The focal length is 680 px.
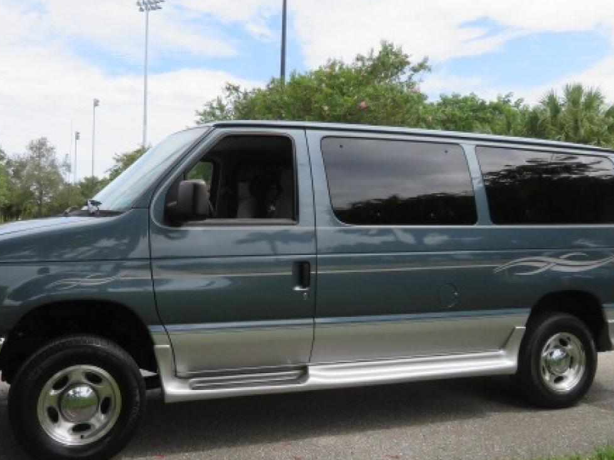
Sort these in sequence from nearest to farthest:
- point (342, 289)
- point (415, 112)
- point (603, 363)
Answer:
point (342, 289)
point (603, 363)
point (415, 112)

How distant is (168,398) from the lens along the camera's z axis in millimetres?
4119

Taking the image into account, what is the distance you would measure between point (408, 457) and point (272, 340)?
1127mm

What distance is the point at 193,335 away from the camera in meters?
4.15

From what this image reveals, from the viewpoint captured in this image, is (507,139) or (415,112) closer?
(507,139)

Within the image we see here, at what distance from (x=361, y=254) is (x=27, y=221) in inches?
86.4

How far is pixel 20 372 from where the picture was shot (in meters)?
3.79

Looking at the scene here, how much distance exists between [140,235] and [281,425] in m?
1.84

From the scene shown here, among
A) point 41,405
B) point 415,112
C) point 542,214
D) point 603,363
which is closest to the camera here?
point 41,405

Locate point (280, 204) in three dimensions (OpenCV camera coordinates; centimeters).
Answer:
(-19, -18, 461)

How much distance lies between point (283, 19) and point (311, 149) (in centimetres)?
1843

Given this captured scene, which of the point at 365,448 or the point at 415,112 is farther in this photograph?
the point at 415,112

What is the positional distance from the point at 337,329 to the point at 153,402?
186 cm

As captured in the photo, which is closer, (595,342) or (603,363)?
(595,342)

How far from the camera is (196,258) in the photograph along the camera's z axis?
4.15 metres

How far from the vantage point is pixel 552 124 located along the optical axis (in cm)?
2382

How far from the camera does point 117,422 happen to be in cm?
401

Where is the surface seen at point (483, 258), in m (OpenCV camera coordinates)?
(1.30, 0.21, 5.08)

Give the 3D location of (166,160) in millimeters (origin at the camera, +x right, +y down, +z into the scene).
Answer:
(-920, -452, 4359)

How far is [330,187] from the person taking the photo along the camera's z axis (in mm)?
4612

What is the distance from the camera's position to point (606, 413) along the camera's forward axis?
5.46m

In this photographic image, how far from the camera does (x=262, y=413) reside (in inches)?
204

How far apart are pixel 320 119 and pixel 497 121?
1254 cm
